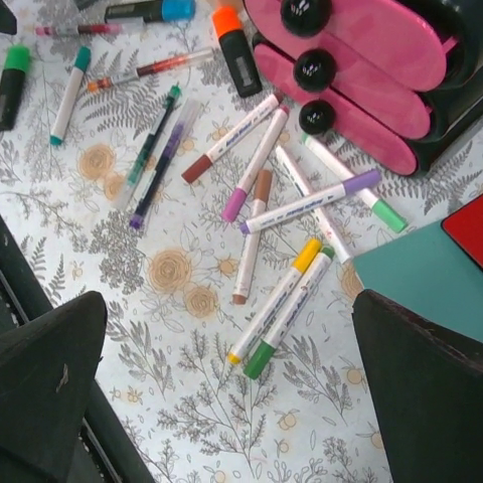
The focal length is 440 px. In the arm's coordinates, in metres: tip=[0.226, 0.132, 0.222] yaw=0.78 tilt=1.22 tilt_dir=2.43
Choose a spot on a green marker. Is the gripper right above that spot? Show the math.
Green marker: at (294, 304)
Going straight down, the gripper lands at: (290, 356)
Error right in the image ≈ 0.006 m
Error up in the image ≈ 0.039 m
Image right, in the arm's axes = (cos(yaw), sin(yaw)) = (cos(0.78), sin(0.78)) = (0.711, 0.703)
Image up, in the arm's axes = (-sin(yaw), cos(yaw)) = (-0.703, 0.711)
Move = error right * image right + error up * image up = 0.006 * (0.711, 0.703) + 0.039 * (-0.703, 0.711) = (-0.023, 0.032) m
Target = tip + move = (0.226, 0.132) + (-0.023, 0.032) = (0.203, 0.164) m
Length of the move = sqrt((-0.023)^2 + 0.032^2) = 0.039 m
Lined up (within 0.02 m)? 0.039 >= 0.02, so no
